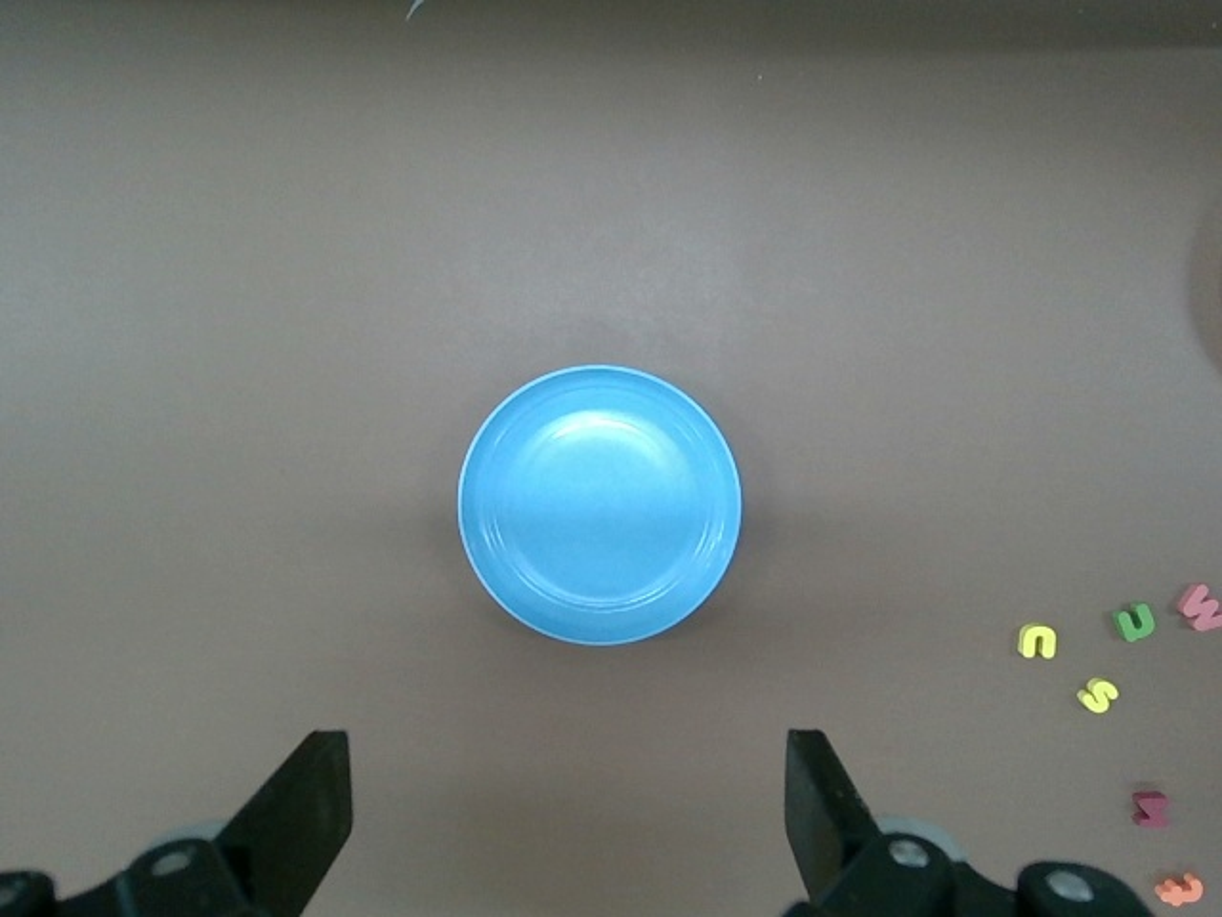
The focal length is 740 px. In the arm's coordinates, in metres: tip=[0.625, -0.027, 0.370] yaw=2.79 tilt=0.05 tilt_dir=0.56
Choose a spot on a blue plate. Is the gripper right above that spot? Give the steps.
Blue plate: at (600, 495)
Spot straight below the gripper: (618, 488)
Error right in the image: about -0.013 m
Error up in the image: about -0.005 m
Image right, in the arm's axes = (cos(yaw), sin(yaw)) = (cos(2.79), sin(2.79)) = (-0.939, 0.344)
Image up, in the arm's axes = (-sin(yaw), cos(yaw)) = (-0.344, -0.939)
Move = error right * image right + error up * image up = -0.013 * (-0.939, 0.344) + (-0.005) * (-0.344, -0.939) = (0.014, 0.000) m
Target = tip + move = (0.625, -0.027) + (0.014, 0.000) = (0.639, -0.027) m
Length of the move = sqrt(0.014^2 + 0.000^2) = 0.014 m
Lined up (within 0.02 m)? 0.014 < 0.02, so yes
